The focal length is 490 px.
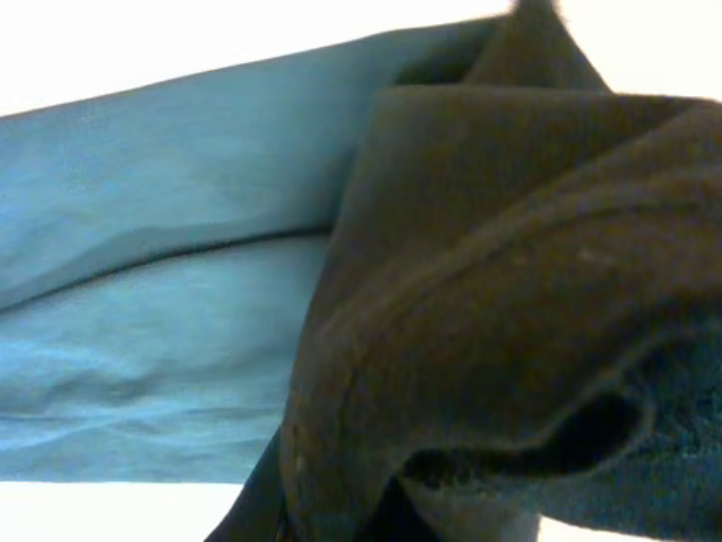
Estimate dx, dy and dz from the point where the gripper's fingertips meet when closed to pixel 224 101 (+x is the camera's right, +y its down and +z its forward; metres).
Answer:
(-0.032, -0.084, 0.044)

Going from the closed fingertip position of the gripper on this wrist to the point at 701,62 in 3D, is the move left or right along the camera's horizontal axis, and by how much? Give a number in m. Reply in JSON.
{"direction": "right", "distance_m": 0.097}

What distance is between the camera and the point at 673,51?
0.13 meters

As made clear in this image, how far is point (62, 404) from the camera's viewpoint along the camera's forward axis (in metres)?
0.19

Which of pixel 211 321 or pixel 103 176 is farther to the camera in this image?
pixel 211 321

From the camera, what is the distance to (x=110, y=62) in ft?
0.47

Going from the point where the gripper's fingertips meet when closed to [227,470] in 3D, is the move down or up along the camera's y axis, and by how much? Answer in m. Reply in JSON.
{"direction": "down", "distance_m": 0.056}

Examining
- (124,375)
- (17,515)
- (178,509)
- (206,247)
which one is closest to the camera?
(206,247)

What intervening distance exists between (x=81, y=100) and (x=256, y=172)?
6.1 cm

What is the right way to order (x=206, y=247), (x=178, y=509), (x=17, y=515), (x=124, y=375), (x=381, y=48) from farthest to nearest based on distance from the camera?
(x=17, y=515), (x=178, y=509), (x=124, y=375), (x=206, y=247), (x=381, y=48)

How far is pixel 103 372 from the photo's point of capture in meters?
0.19

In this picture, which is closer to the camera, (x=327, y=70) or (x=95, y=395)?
(x=327, y=70)

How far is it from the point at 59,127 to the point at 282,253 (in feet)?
0.27

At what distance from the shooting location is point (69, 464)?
220mm

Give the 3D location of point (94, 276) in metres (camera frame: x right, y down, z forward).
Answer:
(-0.097, 0.002, 0.170)

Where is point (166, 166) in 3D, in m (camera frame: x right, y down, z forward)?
(-0.061, -0.033, 0.148)

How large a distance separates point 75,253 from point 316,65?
4.26 inches

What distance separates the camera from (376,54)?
133 mm

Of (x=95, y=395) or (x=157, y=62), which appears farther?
(x=95, y=395)

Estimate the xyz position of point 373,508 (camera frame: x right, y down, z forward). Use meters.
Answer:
(0.001, 0.029, 0.061)

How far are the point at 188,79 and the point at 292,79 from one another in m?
0.03

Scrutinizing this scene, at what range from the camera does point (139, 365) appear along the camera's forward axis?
0.607 feet

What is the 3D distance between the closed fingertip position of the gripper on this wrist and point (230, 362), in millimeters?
99

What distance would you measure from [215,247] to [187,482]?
0.13 metres

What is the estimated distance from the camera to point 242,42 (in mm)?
138

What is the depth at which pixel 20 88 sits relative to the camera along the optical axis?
14.9cm

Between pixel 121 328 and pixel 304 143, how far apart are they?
0.10m
